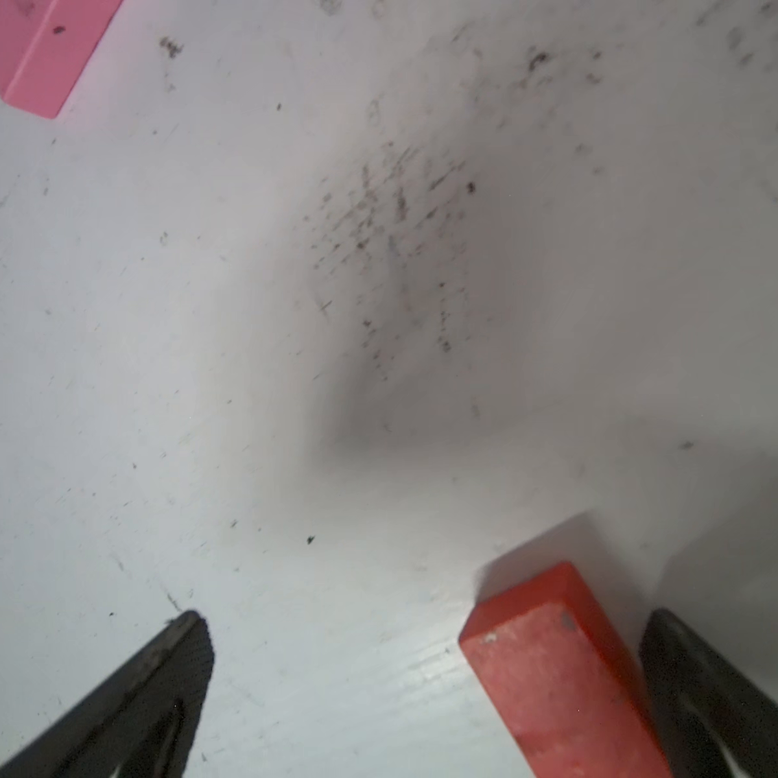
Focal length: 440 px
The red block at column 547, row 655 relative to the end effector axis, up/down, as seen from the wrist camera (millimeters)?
3 mm down
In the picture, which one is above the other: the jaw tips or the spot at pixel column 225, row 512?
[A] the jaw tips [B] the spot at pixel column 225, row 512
B
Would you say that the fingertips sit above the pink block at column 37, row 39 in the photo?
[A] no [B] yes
A
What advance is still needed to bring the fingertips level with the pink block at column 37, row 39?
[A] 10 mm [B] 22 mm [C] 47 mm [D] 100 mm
D
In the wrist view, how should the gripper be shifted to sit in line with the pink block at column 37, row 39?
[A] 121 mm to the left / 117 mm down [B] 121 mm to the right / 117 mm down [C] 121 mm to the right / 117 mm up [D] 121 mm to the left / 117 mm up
D
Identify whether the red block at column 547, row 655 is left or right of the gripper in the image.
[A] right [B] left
A
